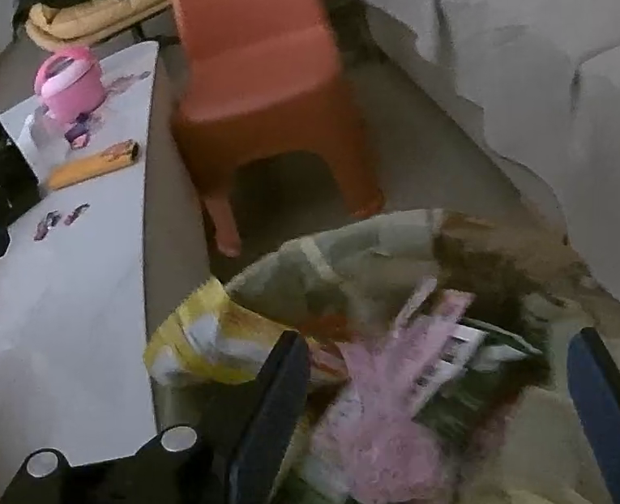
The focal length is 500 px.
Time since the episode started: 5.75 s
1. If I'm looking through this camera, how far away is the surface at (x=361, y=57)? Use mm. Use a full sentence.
Along the camera's viewing axis, the surface at (x=361, y=57) is 1502 millimeters out.
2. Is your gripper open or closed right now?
Open
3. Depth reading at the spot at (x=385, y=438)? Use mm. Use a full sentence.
The spot at (x=385, y=438) appears at a camera distance of 217 millimeters.
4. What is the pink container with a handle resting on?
The white table
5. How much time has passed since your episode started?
5.75 seconds have passed since the episode started.
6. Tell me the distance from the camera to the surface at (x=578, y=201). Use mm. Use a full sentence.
Relative to the camera, the surface at (x=578, y=201) sits at a depth of 612 millimeters.
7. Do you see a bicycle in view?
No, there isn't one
